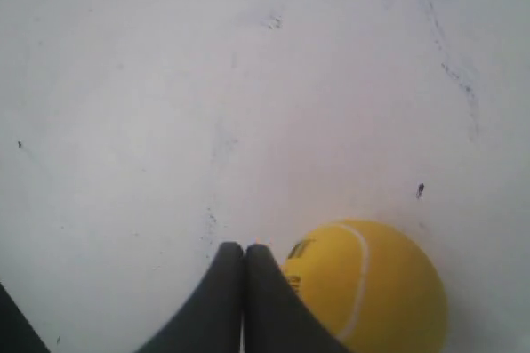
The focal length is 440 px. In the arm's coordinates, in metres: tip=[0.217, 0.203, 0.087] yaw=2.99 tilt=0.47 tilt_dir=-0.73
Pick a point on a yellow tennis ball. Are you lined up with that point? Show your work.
Yellow tennis ball: pixel (363, 277)
Spot straight below the gripper: (308, 218)
Offset right in the picture ~ 0.029 m
Offset up in the picture ~ -0.006 m
Picture right, in the arm's axes = (cos(yaw), sin(yaw)) = (cos(2.99), sin(2.99)) = (-0.989, 0.151)
Picture up, in the arm's axes = (-sin(yaw), cos(yaw)) = (-0.151, -0.989)
Move = offset right * picture right + offset up * picture up = 0.029 * (-0.989, 0.151) + (-0.006) * (-0.151, -0.989) = (-0.028, 0.010) m
New position = tip + move = (0.217, 0.203) + (-0.028, 0.010) = (0.189, 0.213) m
Length of the move = sqrt((-0.028)**2 + 0.010**2) = 0.030 m
Lined up (within 0.02 m)? 0.030 >= 0.02, so no
